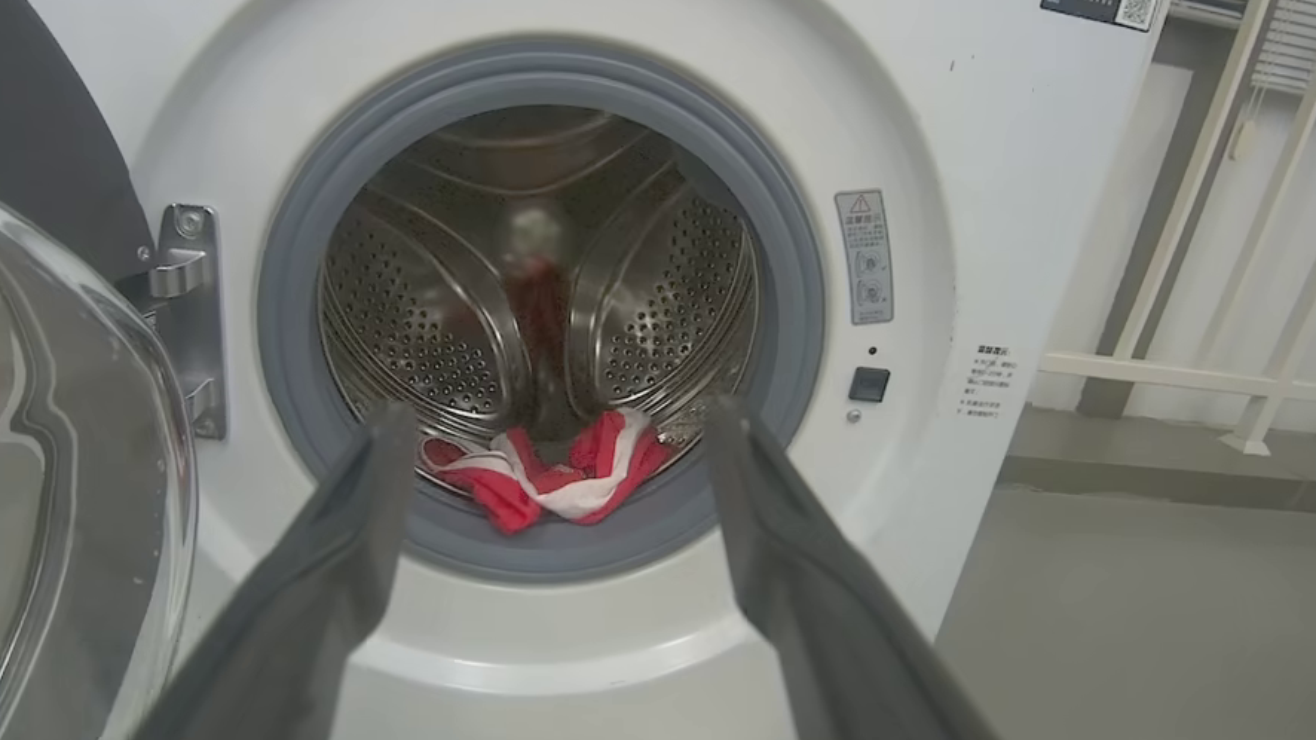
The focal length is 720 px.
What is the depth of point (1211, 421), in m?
1.638
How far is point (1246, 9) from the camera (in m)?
1.257
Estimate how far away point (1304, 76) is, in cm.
130.1
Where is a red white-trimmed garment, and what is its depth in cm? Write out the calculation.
Position in the image: (620, 452)
Edge pixels: (459, 487), (669, 457)
Size in the image = √((669 − 459)² + (487 − 457)²) = 212 px
Real size ≈ 16.1 cm
Distance from the camera = focal length × real size / size in the image = 720 × 16.1 / 212 = 54.7 cm
